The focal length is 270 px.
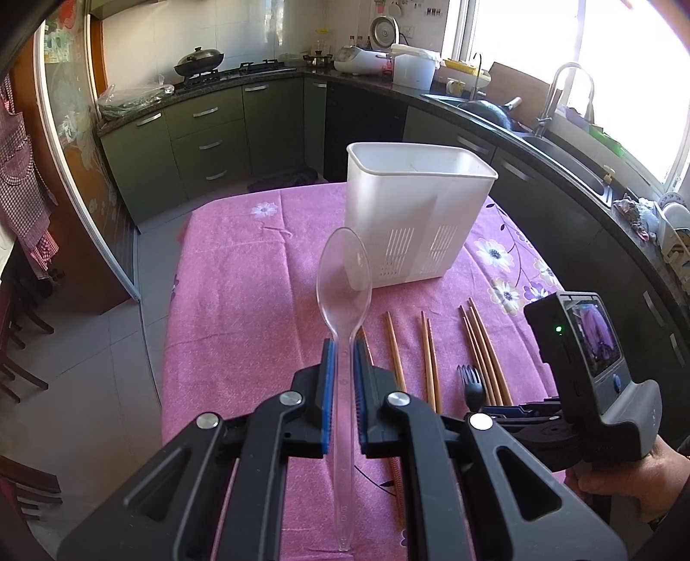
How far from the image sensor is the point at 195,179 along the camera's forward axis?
1394 millimetres

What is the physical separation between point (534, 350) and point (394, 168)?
28.0 centimetres

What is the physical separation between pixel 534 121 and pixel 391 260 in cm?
105.1

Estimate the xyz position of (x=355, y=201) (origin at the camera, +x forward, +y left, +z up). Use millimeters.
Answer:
(224, -12, 71)

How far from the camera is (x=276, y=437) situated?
0.062 meters

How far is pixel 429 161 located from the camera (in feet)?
0.814

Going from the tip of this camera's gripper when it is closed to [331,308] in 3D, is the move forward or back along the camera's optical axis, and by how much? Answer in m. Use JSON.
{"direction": "forward", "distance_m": 0.027}

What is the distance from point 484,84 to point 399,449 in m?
1.502

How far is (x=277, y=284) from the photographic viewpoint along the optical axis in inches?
12.27

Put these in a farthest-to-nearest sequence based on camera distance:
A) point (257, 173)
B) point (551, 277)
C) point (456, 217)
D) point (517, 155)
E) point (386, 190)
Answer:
point (257, 173)
point (517, 155)
point (551, 277)
point (456, 217)
point (386, 190)

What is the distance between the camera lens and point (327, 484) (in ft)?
0.593

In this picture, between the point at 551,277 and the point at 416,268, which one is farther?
the point at 551,277

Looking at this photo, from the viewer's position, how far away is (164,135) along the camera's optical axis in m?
1.058

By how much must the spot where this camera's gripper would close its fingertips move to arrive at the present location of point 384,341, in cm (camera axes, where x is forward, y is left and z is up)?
(14.2, -4.5, -2.7)

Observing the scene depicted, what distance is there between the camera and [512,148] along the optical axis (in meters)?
0.587

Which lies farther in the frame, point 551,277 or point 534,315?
point 551,277

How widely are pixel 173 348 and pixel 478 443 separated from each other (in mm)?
296

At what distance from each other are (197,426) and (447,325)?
11.04 inches

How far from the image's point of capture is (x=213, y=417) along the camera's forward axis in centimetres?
6.7

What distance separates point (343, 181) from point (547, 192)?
117.0 cm

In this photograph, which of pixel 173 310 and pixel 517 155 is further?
pixel 517 155

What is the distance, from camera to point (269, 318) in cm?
28.2

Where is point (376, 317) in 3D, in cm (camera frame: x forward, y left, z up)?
(29.1, -3.8, -3.8)

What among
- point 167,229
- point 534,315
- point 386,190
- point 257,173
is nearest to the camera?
point 534,315

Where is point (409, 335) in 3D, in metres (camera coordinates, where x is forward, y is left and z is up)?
(0.278, -0.073, -0.057)

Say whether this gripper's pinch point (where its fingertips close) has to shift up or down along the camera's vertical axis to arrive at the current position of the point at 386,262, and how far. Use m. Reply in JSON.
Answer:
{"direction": "up", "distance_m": 0.057}

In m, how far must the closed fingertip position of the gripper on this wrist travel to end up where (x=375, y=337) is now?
0.152
